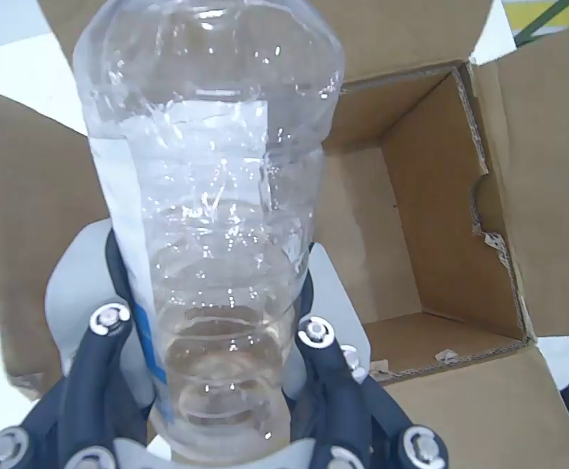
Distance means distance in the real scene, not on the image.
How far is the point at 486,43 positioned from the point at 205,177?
0.558 m

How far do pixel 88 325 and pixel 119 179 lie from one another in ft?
0.123

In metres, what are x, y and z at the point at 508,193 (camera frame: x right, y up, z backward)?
(0.165, 0.030, -0.278)

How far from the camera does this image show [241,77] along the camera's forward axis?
7.0 cm

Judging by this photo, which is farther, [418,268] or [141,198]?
[418,268]

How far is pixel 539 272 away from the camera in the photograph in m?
0.272

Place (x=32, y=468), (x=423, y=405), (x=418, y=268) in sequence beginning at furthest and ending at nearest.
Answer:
1. (x=418, y=268)
2. (x=423, y=405)
3. (x=32, y=468)

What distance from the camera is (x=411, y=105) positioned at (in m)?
0.348

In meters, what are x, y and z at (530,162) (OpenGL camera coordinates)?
(0.171, 0.050, -0.262)

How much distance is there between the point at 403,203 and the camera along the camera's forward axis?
41.9cm

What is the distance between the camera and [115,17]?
0.065 m

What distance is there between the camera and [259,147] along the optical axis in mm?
75

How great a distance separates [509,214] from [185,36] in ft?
0.937

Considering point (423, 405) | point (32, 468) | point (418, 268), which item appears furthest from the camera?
point (418, 268)

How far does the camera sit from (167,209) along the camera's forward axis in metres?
0.073

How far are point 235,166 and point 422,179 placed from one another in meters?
0.334

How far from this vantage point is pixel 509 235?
0.282 meters

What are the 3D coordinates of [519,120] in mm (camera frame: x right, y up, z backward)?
(163, 80, -262)

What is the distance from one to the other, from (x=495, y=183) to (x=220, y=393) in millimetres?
271

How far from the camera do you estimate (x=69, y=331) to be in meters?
0.080

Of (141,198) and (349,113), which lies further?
(349,113)

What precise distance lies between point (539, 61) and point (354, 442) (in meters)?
0.281

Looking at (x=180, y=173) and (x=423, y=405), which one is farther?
(x=423, y=405)
